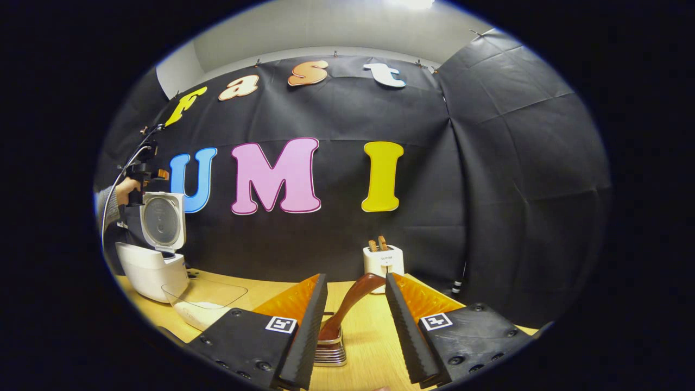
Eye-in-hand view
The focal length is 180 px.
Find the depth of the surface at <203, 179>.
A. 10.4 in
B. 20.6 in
B. 20.6 in
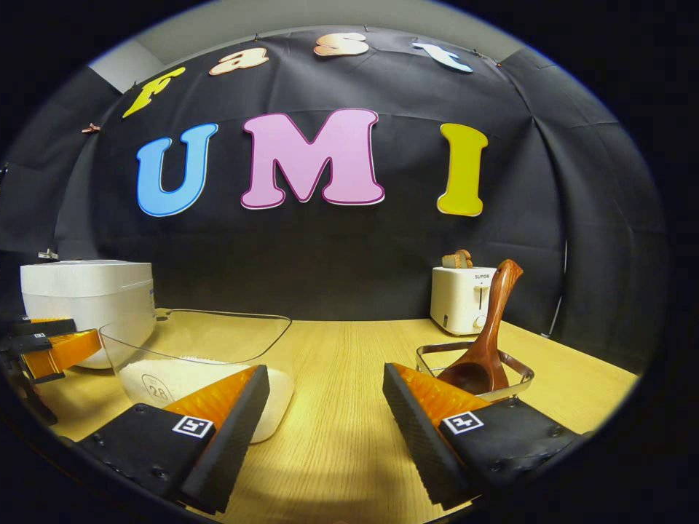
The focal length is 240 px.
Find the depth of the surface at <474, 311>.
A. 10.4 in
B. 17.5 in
B. 17.5 in
